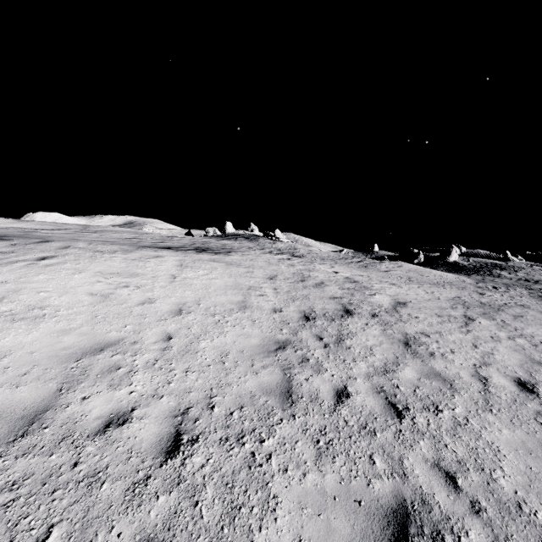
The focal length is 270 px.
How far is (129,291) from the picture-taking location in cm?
844

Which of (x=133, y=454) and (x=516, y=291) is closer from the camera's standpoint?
(x=133, y=454)

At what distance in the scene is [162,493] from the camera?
11.0ft

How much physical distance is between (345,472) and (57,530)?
3.52 metres

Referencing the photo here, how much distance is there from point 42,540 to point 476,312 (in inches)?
644

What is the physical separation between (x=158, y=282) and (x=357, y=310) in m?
7.69

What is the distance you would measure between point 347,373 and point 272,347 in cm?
191

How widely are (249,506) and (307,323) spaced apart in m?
5.72

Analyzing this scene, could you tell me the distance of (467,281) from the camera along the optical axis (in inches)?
968

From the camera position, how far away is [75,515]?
9.88 ft

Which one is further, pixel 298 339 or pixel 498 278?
pixel 498 278

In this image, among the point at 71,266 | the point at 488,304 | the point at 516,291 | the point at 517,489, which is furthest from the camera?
the point at 516,291

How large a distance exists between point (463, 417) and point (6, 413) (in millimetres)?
7910

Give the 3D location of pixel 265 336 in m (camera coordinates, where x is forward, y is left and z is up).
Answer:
(7.41, 0.15, -1.80)

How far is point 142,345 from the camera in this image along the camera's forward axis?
6062 millimetres

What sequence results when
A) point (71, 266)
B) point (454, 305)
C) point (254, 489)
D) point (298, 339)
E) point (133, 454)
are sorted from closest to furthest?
point (254, 489) → point (133, 454) → point (298, 339) → point (71, 266) → point (454, 305)

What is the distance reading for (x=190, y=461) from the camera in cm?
377

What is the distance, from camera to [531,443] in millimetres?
4930

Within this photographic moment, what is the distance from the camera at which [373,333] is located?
8828mm

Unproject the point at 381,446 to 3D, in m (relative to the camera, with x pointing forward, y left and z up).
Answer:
(4.45, -1.81, -2.88)

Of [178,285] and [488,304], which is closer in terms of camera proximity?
[178,285]

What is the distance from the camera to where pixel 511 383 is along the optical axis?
689 centimetres

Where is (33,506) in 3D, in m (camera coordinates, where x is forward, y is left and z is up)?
(3.04, 2.67, -2.64)
